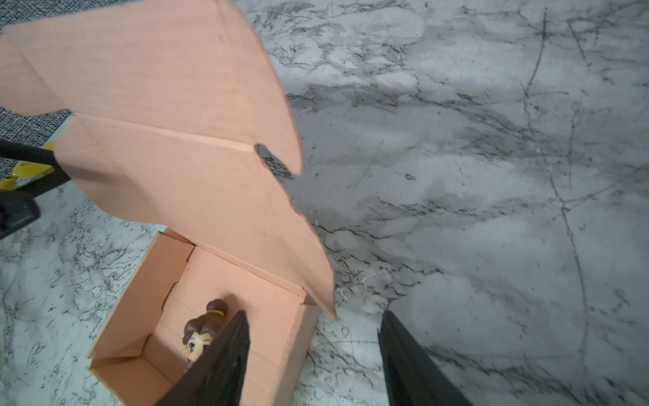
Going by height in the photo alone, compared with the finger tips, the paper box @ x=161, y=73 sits higher.
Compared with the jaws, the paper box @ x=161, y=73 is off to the left.
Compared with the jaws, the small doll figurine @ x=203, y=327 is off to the left.
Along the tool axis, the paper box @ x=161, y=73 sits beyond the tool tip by 2.1 cm.
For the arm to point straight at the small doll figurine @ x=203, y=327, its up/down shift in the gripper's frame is 6.6 cm down.
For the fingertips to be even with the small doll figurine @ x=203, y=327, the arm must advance 4.5 cm.
